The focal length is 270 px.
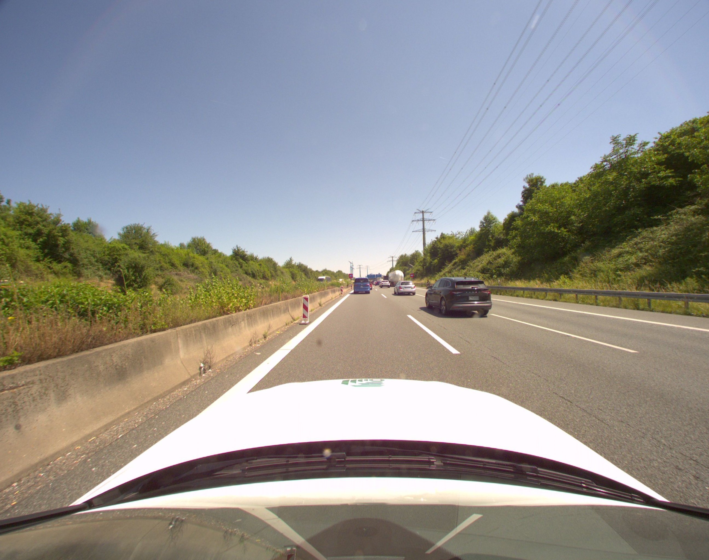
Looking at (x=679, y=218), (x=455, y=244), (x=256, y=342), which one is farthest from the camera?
(x=455, y=244)

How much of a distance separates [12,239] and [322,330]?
2981 cm

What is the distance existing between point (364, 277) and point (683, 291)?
75.3ft

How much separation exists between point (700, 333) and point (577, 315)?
357 cm

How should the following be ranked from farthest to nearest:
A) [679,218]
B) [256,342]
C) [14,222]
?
1. [14,222]
2. [679,218]
3. [256,342]

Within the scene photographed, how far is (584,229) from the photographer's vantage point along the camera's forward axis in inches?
998

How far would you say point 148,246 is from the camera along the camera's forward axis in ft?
118

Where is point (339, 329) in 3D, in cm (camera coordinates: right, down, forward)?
(-64, 157, 827)

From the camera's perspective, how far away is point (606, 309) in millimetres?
12160

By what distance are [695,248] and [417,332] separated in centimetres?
1699

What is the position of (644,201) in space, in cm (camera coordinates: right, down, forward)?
(2327, -622, 2163)

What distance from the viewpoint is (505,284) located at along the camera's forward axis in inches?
972

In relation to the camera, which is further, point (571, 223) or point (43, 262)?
point (571, 223)

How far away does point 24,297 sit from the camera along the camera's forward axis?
3458 millimetres

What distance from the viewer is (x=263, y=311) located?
25.2ft

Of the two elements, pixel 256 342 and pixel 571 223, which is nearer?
pixel 256 342

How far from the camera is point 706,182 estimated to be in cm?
1336

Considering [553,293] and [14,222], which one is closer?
[553,293]

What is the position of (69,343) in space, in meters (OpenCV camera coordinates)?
(-3.02, 0.67, 2.76)

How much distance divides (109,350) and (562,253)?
32.5m

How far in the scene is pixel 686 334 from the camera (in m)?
6.70

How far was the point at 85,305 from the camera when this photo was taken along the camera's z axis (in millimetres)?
3615

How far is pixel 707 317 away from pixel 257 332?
15.2 m
